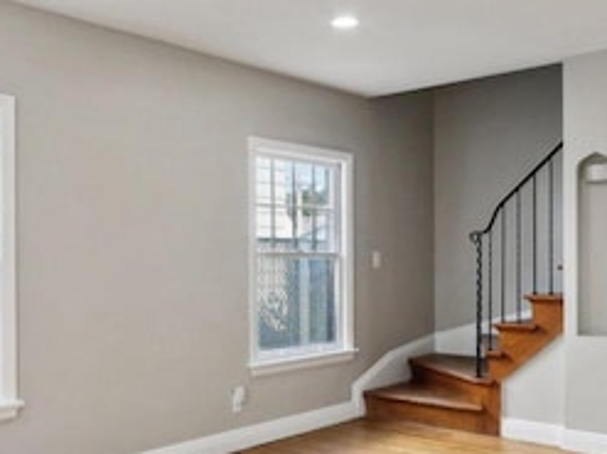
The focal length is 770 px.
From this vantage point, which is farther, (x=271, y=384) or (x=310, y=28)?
(x=271, y=384)

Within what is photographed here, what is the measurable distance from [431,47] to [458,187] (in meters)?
2.33

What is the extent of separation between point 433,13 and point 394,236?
2.70 m

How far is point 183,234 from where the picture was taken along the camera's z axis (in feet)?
15.8

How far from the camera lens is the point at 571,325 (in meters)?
5.24

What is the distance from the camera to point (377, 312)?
645cm

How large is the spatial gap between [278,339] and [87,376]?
1.83 meters

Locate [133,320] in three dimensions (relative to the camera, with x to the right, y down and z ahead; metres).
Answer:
(-1.02, 0.56, 4.49)

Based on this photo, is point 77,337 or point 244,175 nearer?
point 77,337

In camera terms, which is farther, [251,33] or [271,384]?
[271,384]

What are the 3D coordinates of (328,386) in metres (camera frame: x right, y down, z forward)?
(0.17, 1.24, 5.95)

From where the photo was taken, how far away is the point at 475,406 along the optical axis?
227 inches

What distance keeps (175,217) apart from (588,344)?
281 cm

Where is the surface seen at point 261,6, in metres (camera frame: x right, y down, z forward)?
(-0.23, -1.16, 4.09)

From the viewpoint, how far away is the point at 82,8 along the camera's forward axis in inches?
158

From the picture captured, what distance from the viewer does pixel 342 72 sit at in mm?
5549

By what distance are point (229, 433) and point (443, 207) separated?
3103 mm

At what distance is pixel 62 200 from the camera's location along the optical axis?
4111 mm

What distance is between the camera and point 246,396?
5253 millimetres

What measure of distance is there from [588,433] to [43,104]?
398 centimetres

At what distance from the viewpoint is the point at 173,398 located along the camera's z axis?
15.5ft
